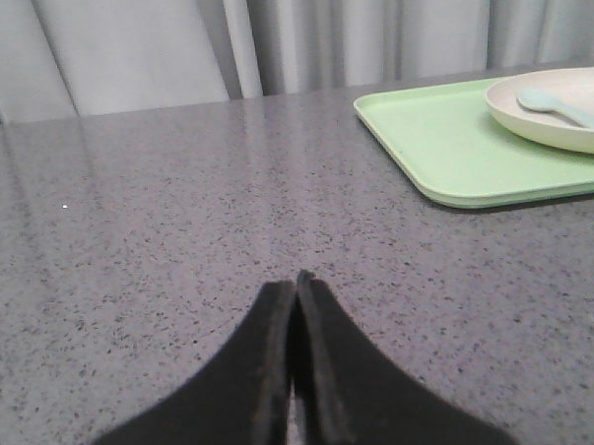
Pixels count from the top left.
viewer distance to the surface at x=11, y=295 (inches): 11.1
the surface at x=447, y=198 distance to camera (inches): 12.4
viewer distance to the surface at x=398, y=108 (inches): 20.7
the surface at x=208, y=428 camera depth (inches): 2.4
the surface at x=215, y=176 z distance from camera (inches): 16.1
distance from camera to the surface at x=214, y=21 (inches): 23.2
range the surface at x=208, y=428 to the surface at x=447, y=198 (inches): 11.0
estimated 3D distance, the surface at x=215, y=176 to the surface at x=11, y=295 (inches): 7.0
